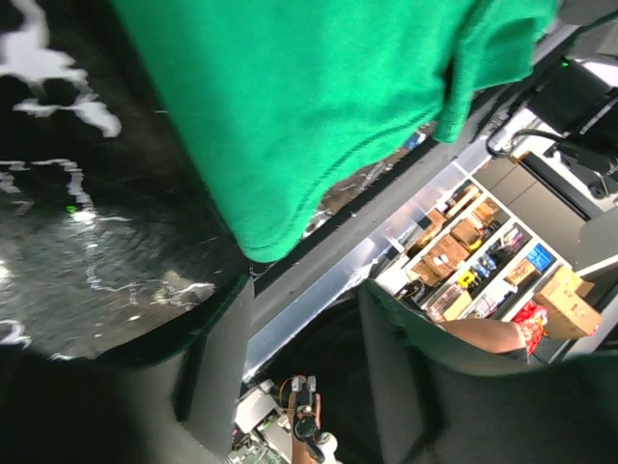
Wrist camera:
(1) which is nearer, the point at <64, 85> or the point at <257, 164>
Solution: the point at <64, 85>
(2) Can you tell how far the point at <393, 131> is from the camera?
Solution: 6.8 in
(3) I need to know: is the point at <216, 278> over 10 in from the camera? Return a boolean.
Solution: false
